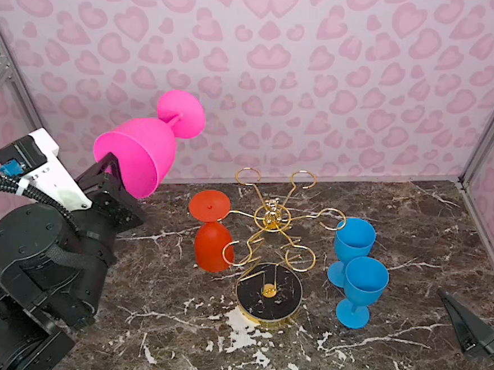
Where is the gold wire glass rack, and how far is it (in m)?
(270, 285), 0.976 m
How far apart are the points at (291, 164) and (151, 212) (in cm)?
42.4
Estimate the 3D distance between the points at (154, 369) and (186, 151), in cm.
58.9
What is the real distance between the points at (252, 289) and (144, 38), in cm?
61.9
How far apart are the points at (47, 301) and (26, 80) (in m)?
0.841
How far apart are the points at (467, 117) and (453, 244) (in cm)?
33.7
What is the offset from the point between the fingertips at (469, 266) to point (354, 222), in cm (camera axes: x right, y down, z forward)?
-3.3, -4.8, 40.1
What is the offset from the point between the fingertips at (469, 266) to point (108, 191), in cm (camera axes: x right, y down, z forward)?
-40.8, -8.6, -7.4
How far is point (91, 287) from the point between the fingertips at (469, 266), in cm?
42.8
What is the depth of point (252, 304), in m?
0.953
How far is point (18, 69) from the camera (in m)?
0.979
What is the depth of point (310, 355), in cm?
90.4
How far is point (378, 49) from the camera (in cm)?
96.7
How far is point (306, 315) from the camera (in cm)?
96.0
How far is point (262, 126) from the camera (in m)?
1.127
